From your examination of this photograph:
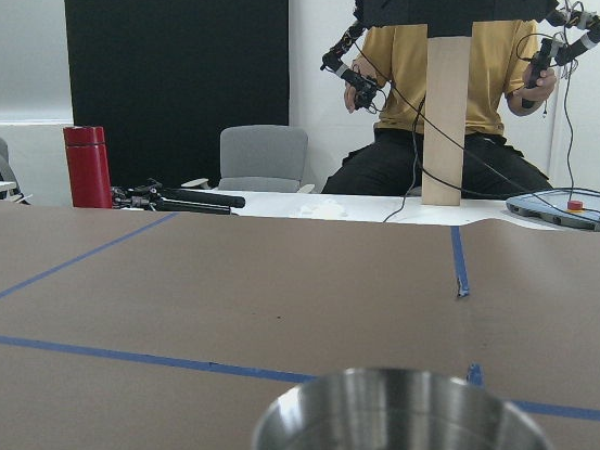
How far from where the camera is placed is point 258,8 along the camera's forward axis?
7.845 ft

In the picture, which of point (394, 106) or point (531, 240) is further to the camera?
point (394, 106)

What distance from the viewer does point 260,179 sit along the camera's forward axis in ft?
7.887

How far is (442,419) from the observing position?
0.234 meters

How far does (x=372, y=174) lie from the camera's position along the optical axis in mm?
1498

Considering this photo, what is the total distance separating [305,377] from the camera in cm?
31.7

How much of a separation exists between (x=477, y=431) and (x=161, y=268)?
0.374 meters

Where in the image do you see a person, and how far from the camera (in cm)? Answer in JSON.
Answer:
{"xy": [497, 76], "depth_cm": 157.2}

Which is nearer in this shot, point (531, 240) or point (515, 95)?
point (531, 240)

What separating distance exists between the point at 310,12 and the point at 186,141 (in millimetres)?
883

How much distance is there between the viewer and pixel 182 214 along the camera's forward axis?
0.766 meters

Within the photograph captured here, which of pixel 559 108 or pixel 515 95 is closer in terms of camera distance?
pixel 515 95

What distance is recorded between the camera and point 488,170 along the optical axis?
1439 millimetres

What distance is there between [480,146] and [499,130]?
17.6cm

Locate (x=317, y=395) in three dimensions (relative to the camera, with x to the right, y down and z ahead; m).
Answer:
(0.008, 0.079, 0.234)

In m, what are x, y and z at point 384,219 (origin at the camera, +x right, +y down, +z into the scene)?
(0.184, -0.012, 1.093)

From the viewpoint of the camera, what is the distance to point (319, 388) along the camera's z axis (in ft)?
0.775

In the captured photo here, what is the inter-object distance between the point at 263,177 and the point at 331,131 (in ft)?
1.439
